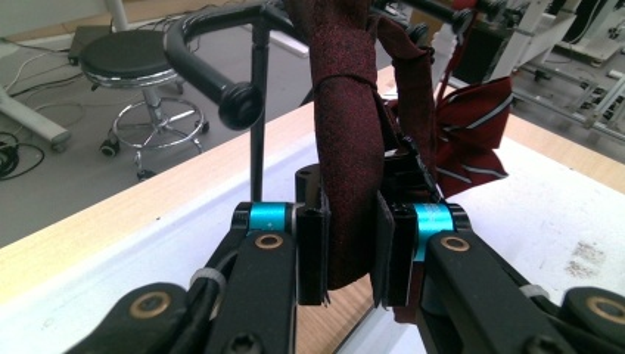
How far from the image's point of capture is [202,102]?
1.545 m

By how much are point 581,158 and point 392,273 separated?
512 mm

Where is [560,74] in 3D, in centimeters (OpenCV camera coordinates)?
(159.6, -66.1, 204.2)

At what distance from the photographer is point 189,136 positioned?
117.4 centimetres

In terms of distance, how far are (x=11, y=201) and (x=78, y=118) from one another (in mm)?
462

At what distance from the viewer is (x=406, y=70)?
133mm

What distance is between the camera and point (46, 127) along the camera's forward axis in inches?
47.43

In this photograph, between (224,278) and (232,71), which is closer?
(224,278)

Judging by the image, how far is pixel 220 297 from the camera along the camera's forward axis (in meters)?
0.063

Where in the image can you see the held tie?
[472,133]

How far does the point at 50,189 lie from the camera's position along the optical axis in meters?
1.082

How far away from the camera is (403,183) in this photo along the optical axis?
3.85 inches

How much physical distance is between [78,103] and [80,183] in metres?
0.533

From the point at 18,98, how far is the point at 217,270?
1915 millimetres

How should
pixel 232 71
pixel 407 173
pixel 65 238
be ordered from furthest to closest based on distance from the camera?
pixel 232 71, pixel 65 238, pixel 407 173

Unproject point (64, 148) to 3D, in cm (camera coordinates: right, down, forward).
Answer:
(-96.3, -11.2, 122.8)

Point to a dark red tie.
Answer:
(347, 148)

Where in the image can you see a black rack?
(214, 67)

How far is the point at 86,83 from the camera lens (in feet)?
5.115

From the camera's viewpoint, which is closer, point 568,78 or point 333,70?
point 333,70
